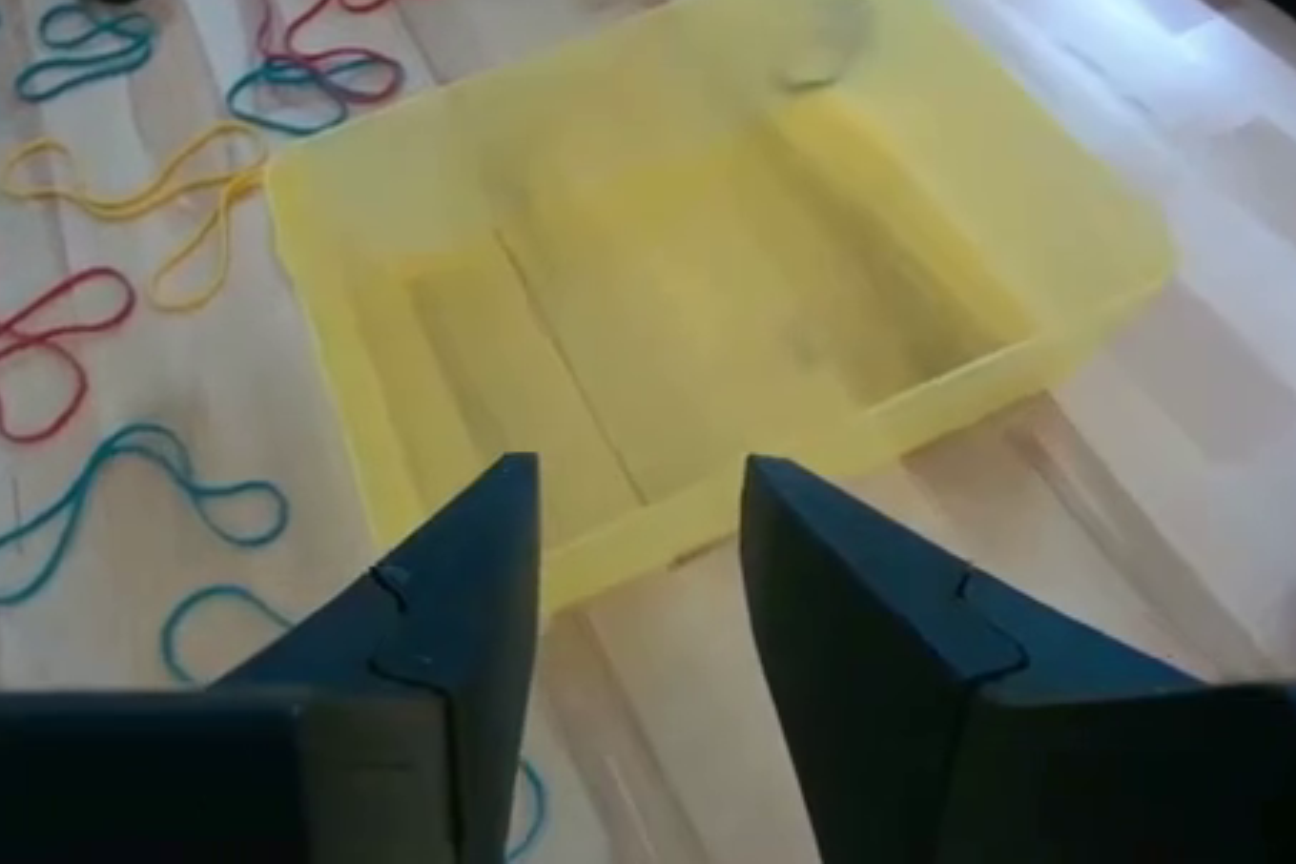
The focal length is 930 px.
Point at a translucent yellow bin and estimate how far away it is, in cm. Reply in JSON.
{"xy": [733, 236], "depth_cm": 37.5}
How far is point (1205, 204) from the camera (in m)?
0.360
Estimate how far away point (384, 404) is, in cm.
35.2
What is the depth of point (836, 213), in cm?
37.6
